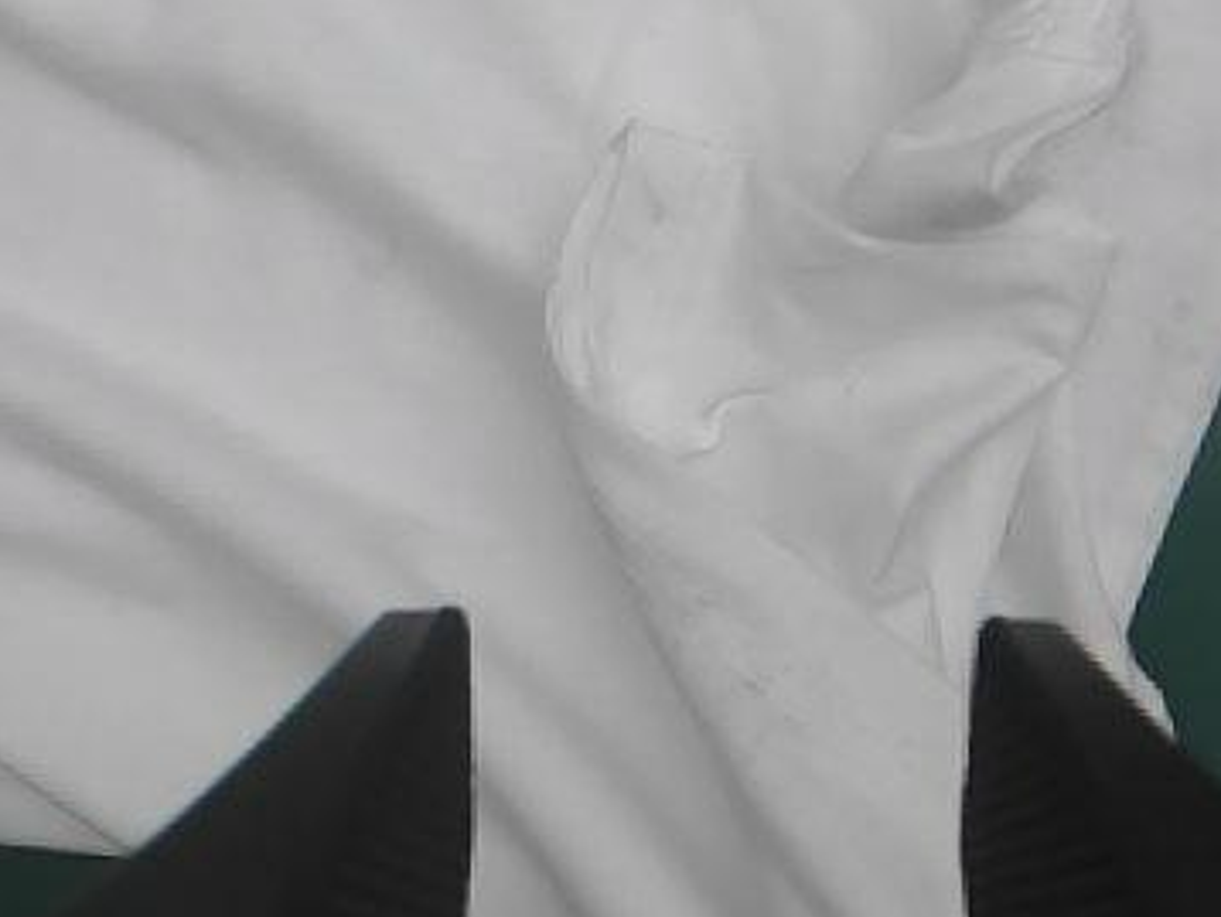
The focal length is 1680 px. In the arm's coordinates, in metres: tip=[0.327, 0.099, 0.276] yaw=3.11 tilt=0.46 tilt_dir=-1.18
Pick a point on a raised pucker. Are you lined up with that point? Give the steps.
Raised pucker: at (973, 138)
Where the gripper would land: (898, 541)
Gap right in the picture: about 0.013 m
Gap up in the picture: about 0.068 m
Picture right, in the arm's axes = (cos(yaw), sin(yaw)) = (cos(3.11), sin(3.11)) = (-1.000, 0.032)
Picture up, in the arm's axes = (-sin(yaw), cos(yaw)) = (-0.032, -1.000)
Move = gap right * picture right + gap up * picture up = 0.013 * (-1.000, 0.032) + 0.068 * (-0.032, -1.000) = (-0.015, -0.068) m
Goal = tip + move = (0.327, 0.099) + (-0.015, -0.068) = (0.312, 0.031) m
Length of the move = sqrt((-0.015)^2 + (-0.068)^2) = 0.070 m
Lined up (within 0.02 m)? 0.070 >= 0.02, so no
